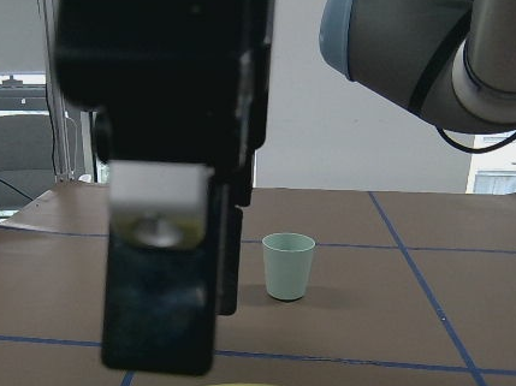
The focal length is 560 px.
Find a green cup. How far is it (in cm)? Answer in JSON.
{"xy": [288, 251], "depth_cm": 79.5}
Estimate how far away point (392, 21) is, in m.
0.387
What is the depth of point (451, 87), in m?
0.379
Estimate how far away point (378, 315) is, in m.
0.783
